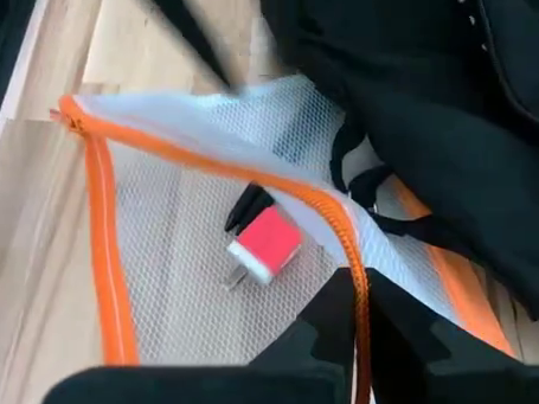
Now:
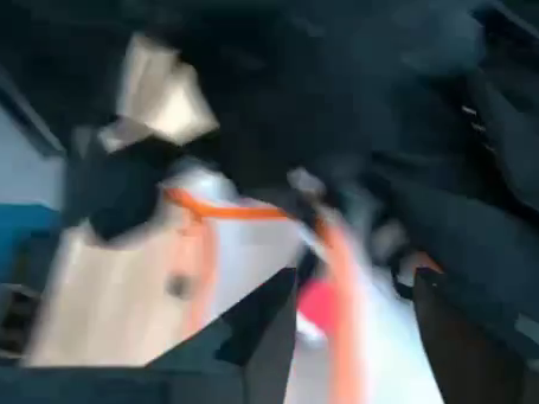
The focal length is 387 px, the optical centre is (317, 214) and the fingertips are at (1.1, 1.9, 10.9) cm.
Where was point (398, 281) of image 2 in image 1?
[376, 213]
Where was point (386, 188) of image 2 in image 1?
[349, 94]
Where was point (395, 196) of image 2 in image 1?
[361, 104]
